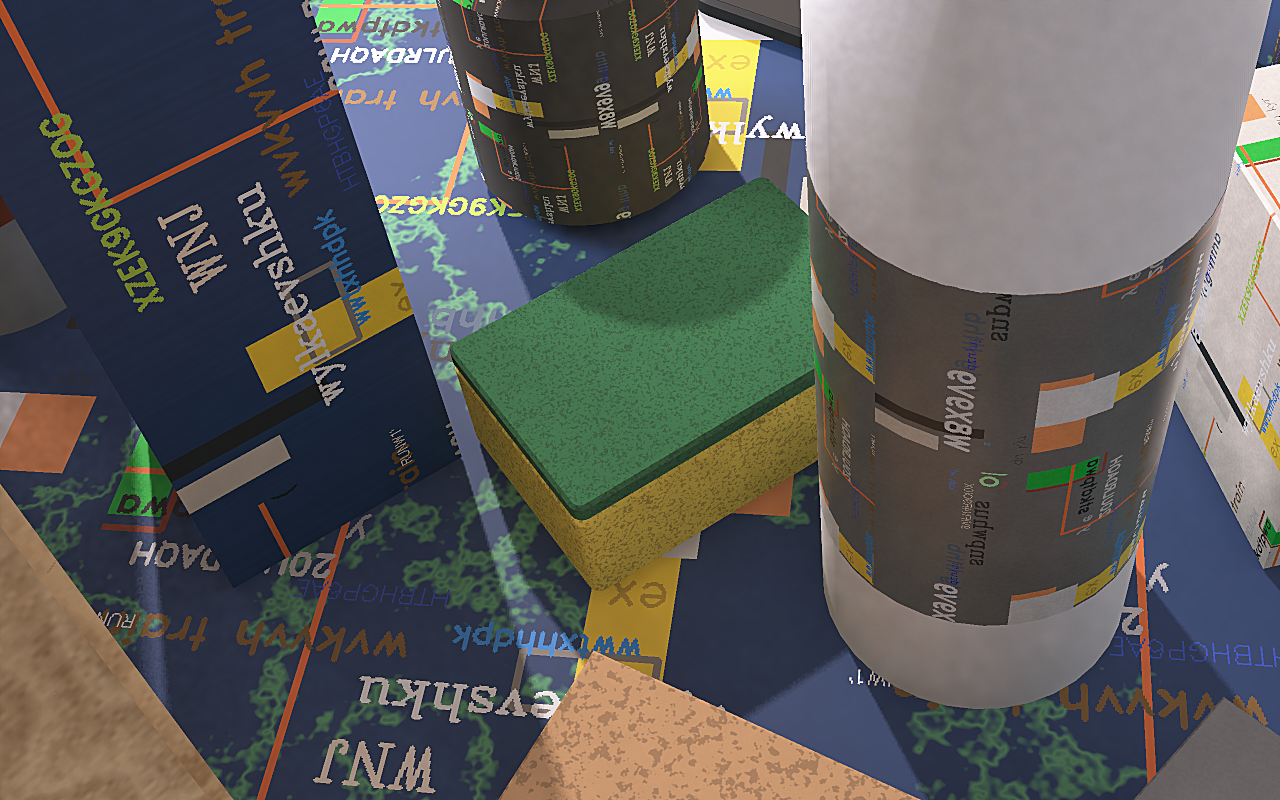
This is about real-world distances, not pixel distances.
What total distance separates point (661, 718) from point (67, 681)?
163 millimetres

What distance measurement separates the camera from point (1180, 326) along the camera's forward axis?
0.29 metres

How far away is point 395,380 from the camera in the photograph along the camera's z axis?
1.353 ft

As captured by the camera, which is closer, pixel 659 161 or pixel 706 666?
pixel 706 666

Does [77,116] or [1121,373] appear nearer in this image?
[1121,373]

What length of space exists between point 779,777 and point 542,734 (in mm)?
54

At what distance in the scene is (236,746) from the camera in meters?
0.40

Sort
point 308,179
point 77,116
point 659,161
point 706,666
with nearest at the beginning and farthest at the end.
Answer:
point 77,116, point 308,179, point 706,666, point 659,161

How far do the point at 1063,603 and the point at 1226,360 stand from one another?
3.41 inches

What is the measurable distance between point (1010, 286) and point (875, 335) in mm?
33

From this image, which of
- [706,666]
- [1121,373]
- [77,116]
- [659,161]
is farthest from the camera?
[659,161]

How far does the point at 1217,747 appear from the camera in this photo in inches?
12.34

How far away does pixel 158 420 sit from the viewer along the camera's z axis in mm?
375

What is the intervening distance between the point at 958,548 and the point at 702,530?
10.4 centimetres

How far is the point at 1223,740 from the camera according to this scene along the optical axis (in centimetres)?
31.4

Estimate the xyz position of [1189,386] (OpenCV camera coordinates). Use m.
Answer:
(0.146, -0.004, 0.420)

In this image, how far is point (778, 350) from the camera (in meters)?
0.41

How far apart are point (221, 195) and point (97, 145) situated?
0.104ft

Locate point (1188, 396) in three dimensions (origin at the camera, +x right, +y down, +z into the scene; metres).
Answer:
(0.146, -0.001, 0.422)

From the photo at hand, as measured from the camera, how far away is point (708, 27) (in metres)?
0.56

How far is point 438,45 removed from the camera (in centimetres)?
56.6

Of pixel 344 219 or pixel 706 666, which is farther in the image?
pixel 706 666

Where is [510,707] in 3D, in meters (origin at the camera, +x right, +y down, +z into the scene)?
(-0.033, 0.077, 0.398)
